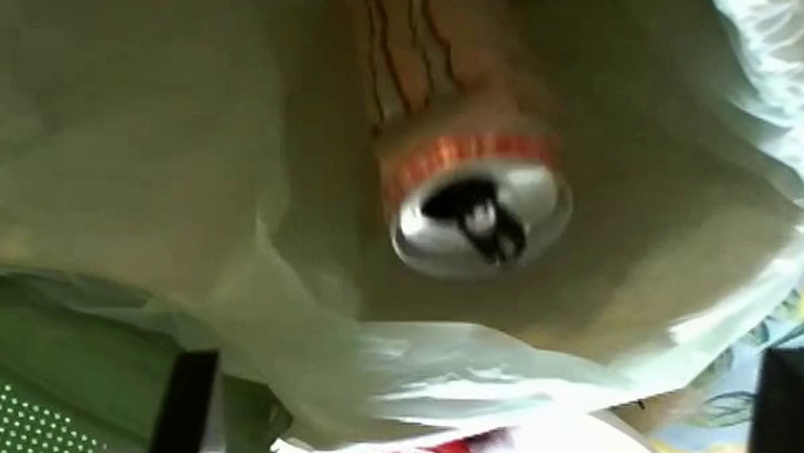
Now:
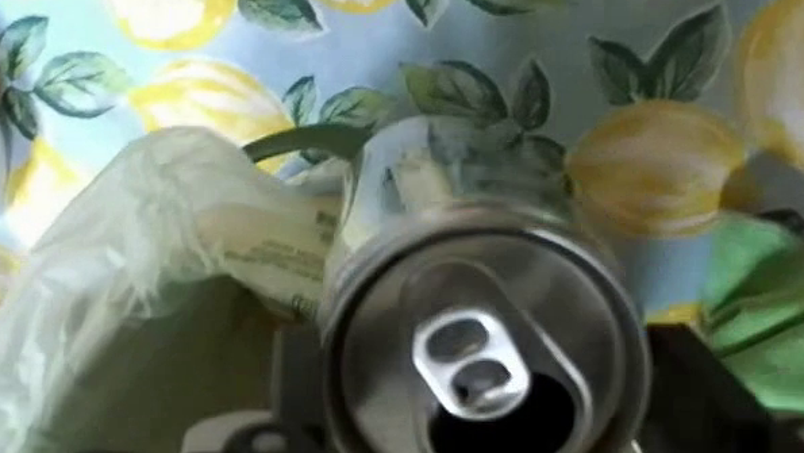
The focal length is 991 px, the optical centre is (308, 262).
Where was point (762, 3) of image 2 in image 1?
out of view
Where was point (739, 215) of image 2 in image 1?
out of view
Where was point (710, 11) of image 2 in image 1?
out of view
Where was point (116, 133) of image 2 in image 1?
out of view
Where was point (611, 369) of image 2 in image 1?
moved
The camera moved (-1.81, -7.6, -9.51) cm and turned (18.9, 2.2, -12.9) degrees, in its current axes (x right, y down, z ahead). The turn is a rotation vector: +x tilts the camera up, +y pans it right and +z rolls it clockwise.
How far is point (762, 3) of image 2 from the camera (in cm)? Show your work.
In image 1: out of view, so can't triangulate
Depth by eye ≈ 43.2 cm
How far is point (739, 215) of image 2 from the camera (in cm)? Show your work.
In image 1: out of view, so can't triangulate
Depth by eye ≈ 46.3 cm
